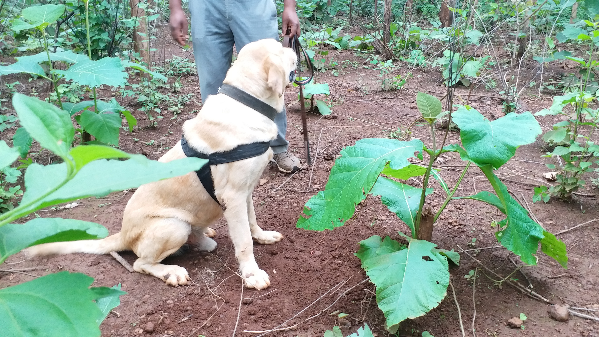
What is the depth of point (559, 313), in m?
2.104
